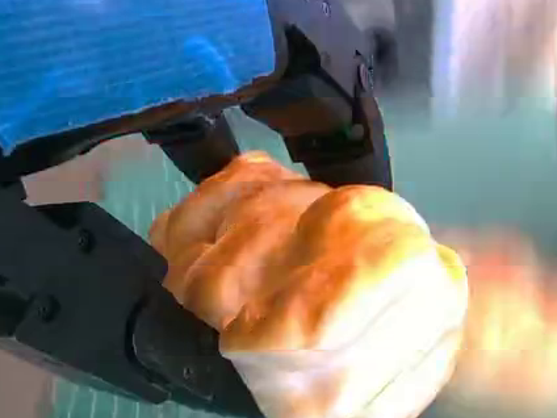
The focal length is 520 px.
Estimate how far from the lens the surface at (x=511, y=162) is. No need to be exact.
I'd estimate 14 in.
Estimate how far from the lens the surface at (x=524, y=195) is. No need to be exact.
I'd estimate 13 in.
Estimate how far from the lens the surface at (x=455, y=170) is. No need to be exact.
I'd estimate 14 in.
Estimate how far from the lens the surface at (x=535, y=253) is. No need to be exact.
I'd estimate 11 in.
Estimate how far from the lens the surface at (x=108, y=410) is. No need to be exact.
I'd estimate 9 in.
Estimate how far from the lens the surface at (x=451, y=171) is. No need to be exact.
I'd estimate 14 in.
